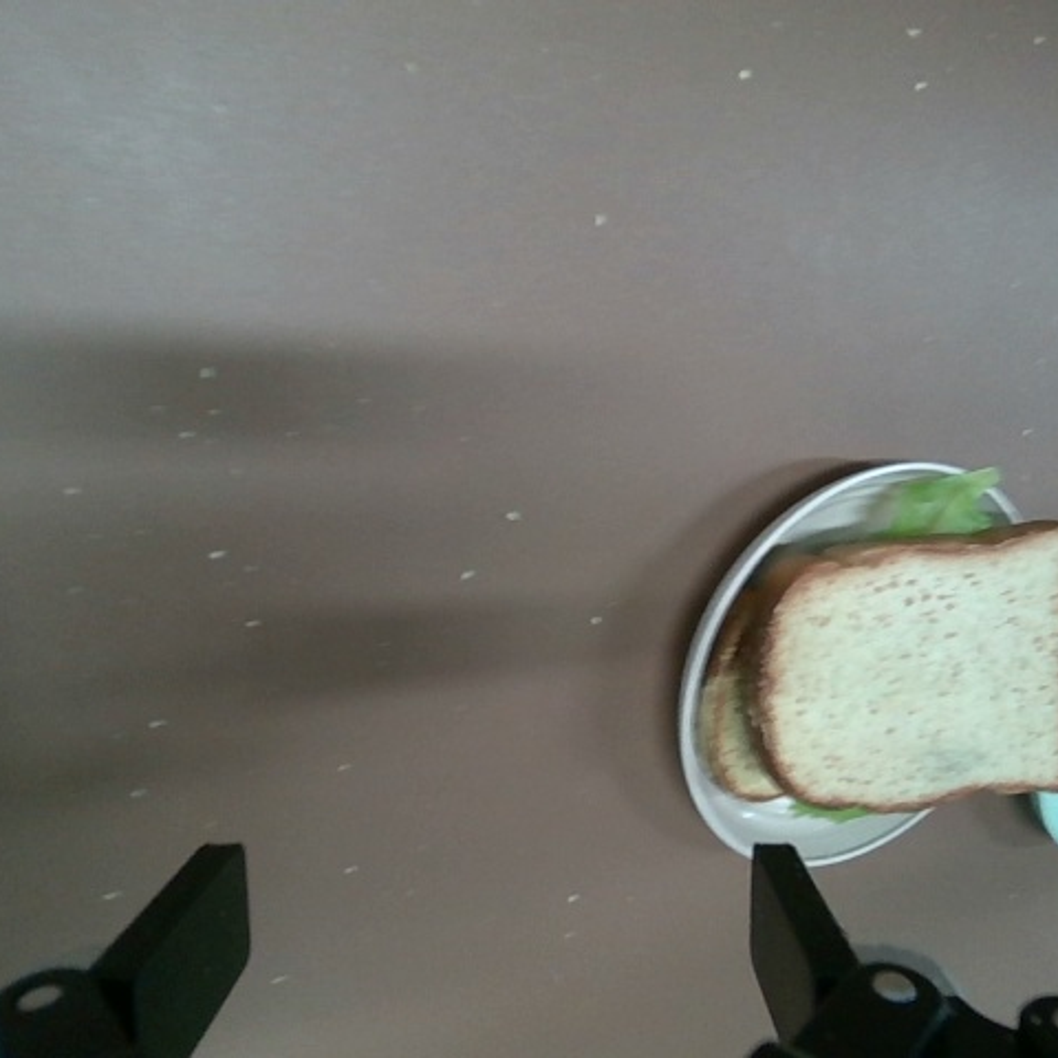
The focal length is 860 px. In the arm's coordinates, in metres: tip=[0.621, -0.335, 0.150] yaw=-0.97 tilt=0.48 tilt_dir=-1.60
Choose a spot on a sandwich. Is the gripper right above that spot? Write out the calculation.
Sandwich: pixel (922, 664)
Where the gripper would land: (350, 567)
Offset right in the picture ≈ 0.215 m
Offset up in the picture ≈ -0.059 m
Picture right, in the arm's axes = (cos(yaw), sin(yaw)) = (cos(-0.97), sin(-0.97)) = (0.565, -0.825)
Picture up, in the arm's axes = (-sin(yaw), cos(yaw)) = (0.825, 0.565)
Move = offset right × picture right + offset up × picture up = 0.215 × (0.565, -0.825) + (-0.059) × (0.825, 0.565) = (0.073, -0.211) m
Goal = tip + move = (0.621, -0.335) + (0.073, -0.211) = (0.694, -0.546) m
Length of the move = √(0.073² + (-0.211)²) = 0.223 m
Lined up (within 0.02 m)? 0.223 ≥ 0.02, so no
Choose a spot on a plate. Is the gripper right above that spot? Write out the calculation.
Plate: pixel (743, 823)
Where the gripper would land: (350, 567)
Offset right in the picture ≈ 0.167 m
Offset up in the picture ≈ -0.157 m
Picture right, in the arm's axes = (cos(yaw), sin(yaw)) = (cos(-0.97), sin(-0.97)) = (0.565, -0.825)
Picture up, in the arm's axes = (-sin(yaw), cos(yaw)) = (0.825, 0.565)
Move = offset right × picture right + offset up × picture up = 0.167 × (0.565, -0.825) + (-0.157) × (0.825, 0.565) = (-0.035, -0.226) m
Goal = tip + move = (0.621, -0.335) + (-0.035, -0.226) = (0.586, -0.561) m
Length of the move = √((-0.035)² + (-0.226)²) = 0.229 m
Lined up (within 0.02 m)? 0.229 ≥ 0.02, so no
